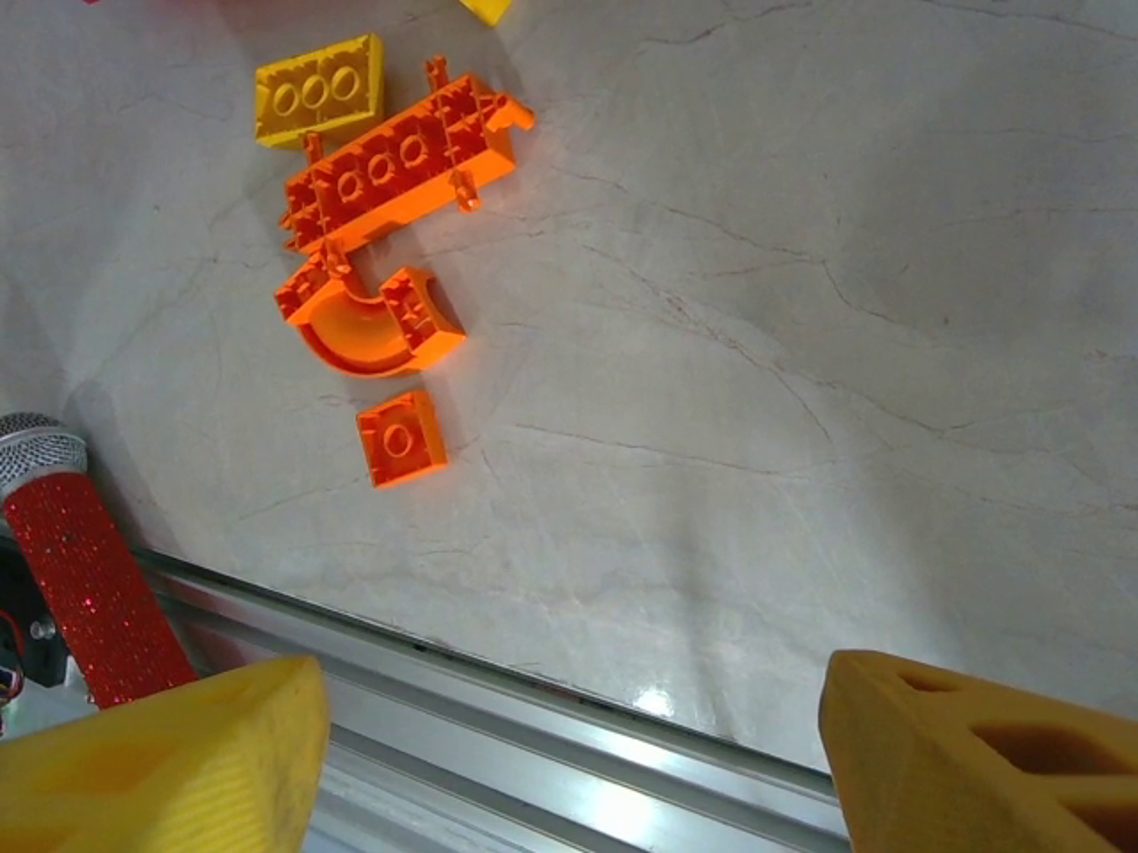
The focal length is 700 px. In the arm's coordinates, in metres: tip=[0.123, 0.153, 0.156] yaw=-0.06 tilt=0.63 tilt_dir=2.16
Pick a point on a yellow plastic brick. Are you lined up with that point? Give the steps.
Yellow plastic brick: pixel (326, 89)
Going straight down, the gripper lands at: (756, 547)
Error right in the image ≈ -0.161 m
Error up in the image ≈ 0.179 m
Image right, in the arm's axes = (cos(yaw), sin(yaw)) = (cos(-0.06), sin(-0.06)) = (0.998, -0.060)
Image up, in the arm's axes = (-sin(yaw), cos(yaw)) = (0.060, 0.998)
Move = error right × image right + error up × image up = -0.161 × (0.998, -0.060) + 0.179 × (0.060, 0.998) = (-0.150, 0.188) m
Goal = tip + move = (0.123, 0.153) + (-0.150, 0.188) = (-0.027, 0.341) m
Length of the move = √((-0.150)² + 0.188²) = 0.241 m
Lined up (within 0.02 m)? 0.241 ≥ 0.02, so no
